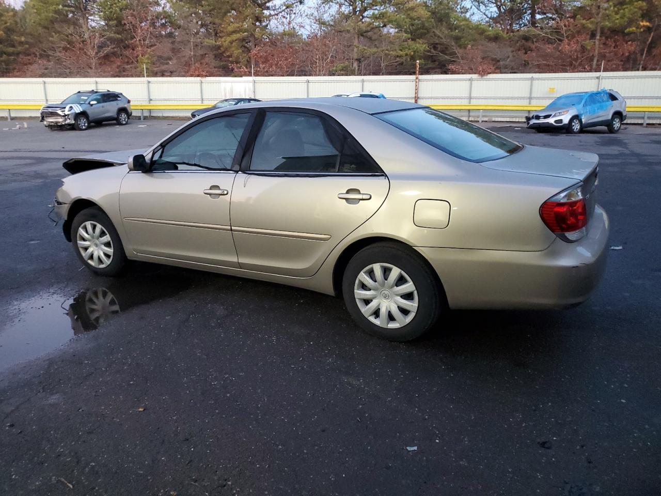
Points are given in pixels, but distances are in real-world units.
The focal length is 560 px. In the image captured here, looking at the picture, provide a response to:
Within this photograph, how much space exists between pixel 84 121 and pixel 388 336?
77.5ft

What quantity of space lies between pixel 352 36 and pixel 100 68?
846 inches

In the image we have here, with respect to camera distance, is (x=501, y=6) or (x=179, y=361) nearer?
(x=179, y=361)

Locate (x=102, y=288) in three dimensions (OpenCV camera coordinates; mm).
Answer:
(-2035, 362, 5000)

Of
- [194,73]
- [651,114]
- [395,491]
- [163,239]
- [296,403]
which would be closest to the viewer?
[395,491]

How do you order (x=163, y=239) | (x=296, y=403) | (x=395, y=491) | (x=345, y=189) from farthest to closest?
(x=163, y=239) > (x=345, y=189) > (x=296, y=403) > (x=395, y=491)

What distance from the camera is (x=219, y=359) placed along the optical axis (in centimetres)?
366

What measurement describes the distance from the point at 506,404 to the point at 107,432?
7.04 feet

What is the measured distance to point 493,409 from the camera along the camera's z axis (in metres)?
3.05

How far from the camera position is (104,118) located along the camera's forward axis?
992 inches

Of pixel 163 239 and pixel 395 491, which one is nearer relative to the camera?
pixel 395 491

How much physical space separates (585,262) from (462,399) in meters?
1.10

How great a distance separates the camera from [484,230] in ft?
11.0

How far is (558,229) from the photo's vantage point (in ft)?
10.8

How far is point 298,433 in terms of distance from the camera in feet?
9.45

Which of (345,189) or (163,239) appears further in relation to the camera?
(163,239)

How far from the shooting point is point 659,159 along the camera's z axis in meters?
12.5

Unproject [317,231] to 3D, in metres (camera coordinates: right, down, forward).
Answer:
(-0.09, -0.12, 3.88)

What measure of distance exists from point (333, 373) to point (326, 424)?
547 millimetres

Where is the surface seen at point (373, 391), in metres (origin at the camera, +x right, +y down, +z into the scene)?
(0.25, 0.83, 3.24)

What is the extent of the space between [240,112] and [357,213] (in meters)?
1.42

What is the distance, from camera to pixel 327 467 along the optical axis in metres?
2.62

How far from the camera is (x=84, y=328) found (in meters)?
4.18
